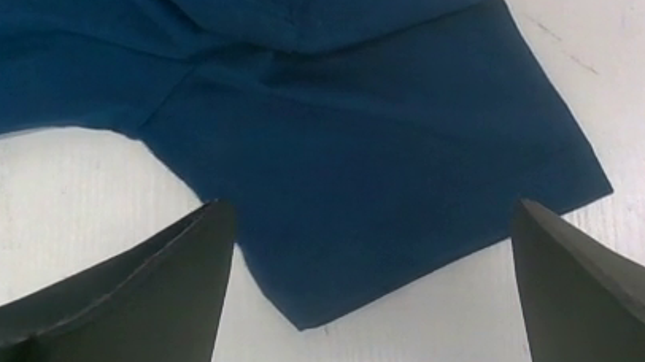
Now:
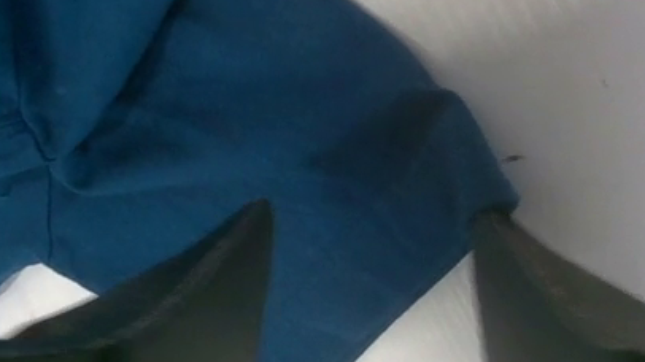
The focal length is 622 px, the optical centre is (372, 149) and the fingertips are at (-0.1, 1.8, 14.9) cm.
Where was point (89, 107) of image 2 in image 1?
[325, 40]
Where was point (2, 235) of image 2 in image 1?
[93, 87]
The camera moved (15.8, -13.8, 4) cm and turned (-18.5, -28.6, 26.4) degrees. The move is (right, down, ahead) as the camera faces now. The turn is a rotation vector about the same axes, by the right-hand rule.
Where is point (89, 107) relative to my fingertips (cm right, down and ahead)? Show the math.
In image 1: (325, 40)
Lens distortion: small
Corrected for the turn = (325, 40) rotated by (18.5, 28.6, -26.4) degrees = (548, -241)
Disparity in x = 548 - 89 = 459 px
Pixels from centre = 548 - 372 = 176 px
Depth = (focal length * move right - pixels from centre * move ahead) / disparity = (622 * 15.8 - 176 * 4) / 459 = (9827.6 - 704) / 459 = 9123.6 / 459 = 19.9 cm
Right of the camera = (x - centre x) * depth / focal length = (89 - 372) * 19.9 / 622 = -9.1 cm
Down from the camera = (y - centre y) * depth / focal length = (107 - 149) * 19.9 / 622 = -1.3 cm
Offset = (right, down, depth) - fingertips = (-9.1, -1.3, 19.9) - (-0.1, 1.8, 14.9) = (-9.0, -3.1, 5.0) cm
Would the fingertips close on that exact spot? no
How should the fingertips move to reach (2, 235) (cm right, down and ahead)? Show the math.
In image 1: (93, 87)
Lens distortion: small
Corrected for the turn = (93, 87) rotated by (18.5, 28.6, -26.4) degrees = (362, -49)
Disparity in x = 362 - 2 = 360 px
Pixels from centre = 362 - 372 = -10 px
Depth = (focal length * move right - pixels from centre * move ahead) / disparity = (622 * 15.8 - (-10) * 4) / 360 = (9827.6 - (-40)) / 360 = 9867.6 / 360 = 27.4 cm
Right of the camera: about -16.5 cm
Down from the camera: about 3.8 cm
Offset = (right, down, depth) - fingertips = (-16.5, 3.8, 27.4) - (-0.1, 1.8, 14.9) = (-16.4, 2.0, 12.5) cm
Would the fingertips close on that exact spot? no
